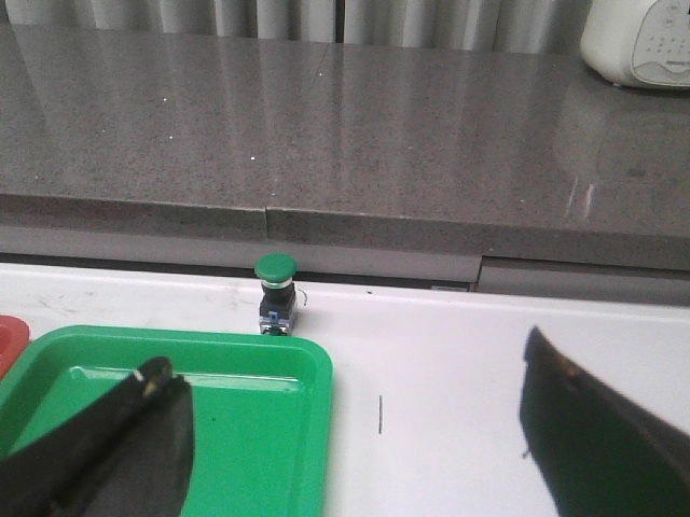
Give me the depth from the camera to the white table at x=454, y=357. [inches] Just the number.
19.7

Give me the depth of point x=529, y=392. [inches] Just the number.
4.3

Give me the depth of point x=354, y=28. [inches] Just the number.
42.0

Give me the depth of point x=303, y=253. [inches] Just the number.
22.5

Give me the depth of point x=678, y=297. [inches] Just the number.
22.4

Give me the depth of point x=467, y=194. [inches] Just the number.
22.3

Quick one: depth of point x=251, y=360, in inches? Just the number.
18.4

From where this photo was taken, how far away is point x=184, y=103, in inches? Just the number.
29.6

